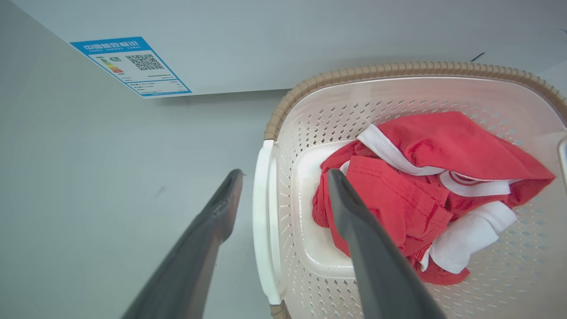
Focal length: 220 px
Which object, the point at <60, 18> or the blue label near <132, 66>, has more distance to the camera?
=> Looks like the blue label near <132, 66>.
